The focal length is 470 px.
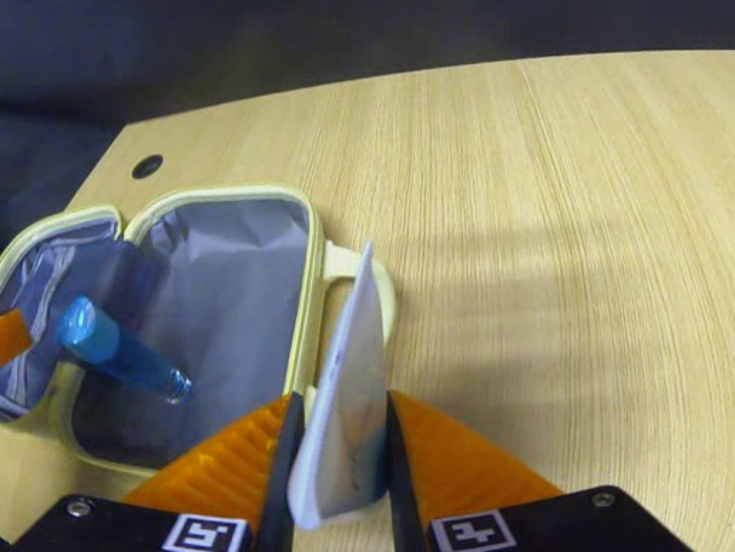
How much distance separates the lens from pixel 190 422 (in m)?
0.358

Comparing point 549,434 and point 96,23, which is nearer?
point 549,434

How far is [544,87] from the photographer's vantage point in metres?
0.503

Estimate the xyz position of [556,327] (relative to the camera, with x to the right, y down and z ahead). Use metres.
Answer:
(0.151, 0.051, 0.345)

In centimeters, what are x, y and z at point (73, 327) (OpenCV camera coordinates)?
(-19.9, 4.9, 26.8)

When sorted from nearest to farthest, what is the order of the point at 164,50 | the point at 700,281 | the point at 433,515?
the point at 433,515 → the point at 700,281 → the point at 164,50

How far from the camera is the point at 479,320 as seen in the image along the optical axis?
0.367 metres

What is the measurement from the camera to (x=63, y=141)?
0.701 metres

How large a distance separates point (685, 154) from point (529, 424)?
1.154 ft

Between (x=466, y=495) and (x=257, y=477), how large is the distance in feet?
0.160

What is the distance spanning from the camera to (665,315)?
31.8 centimetres

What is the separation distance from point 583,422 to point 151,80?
72.3 centimetres

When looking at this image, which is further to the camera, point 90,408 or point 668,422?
point 90,408

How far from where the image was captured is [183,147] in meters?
0.642

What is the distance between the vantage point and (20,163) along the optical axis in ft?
2.298

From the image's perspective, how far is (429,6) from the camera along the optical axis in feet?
1.476

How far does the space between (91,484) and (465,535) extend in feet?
1.367

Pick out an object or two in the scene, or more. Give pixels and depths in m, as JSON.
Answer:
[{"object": "pale wood-grain counter", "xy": [627, 273], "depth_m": 0.350}, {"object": "flat white-and-blue tube", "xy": [346, 394], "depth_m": 0.118}]
